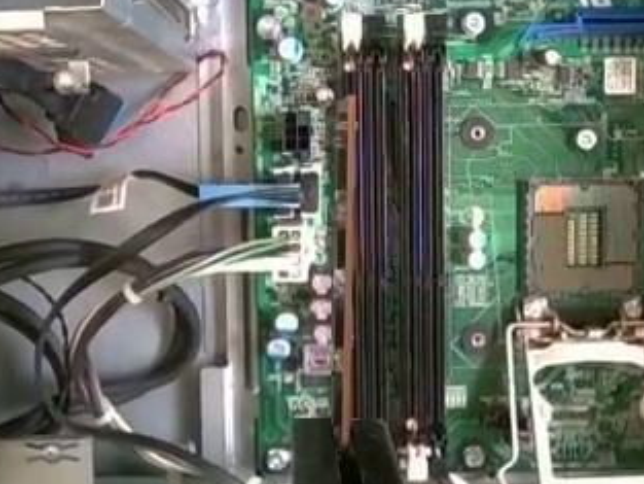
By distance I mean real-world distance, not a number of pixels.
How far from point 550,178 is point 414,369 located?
0.084 meters

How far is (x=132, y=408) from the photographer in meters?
0.312

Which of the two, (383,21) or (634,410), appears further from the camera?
(634,410)

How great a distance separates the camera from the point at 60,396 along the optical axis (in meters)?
0.265

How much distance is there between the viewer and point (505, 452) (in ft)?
1.006

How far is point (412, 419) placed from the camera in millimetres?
298

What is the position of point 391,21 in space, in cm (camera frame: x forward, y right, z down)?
(28.3, 2.4, -7.7)

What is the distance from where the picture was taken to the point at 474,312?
30.0 cm

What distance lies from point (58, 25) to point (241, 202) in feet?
0.373

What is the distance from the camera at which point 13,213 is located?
0.301 meters

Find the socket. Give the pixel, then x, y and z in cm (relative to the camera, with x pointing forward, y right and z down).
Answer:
[581, 237], at (29.7, 9.3, -0.2)

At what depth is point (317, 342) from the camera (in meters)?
0.291

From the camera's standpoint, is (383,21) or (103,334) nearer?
(383,21)

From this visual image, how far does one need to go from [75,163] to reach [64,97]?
0.065 meters

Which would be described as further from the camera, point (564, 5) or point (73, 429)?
point (564, 5)

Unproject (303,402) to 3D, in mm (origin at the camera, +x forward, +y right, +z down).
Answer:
(301, -7, 58)

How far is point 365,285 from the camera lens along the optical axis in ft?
0.956

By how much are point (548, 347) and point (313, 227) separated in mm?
94
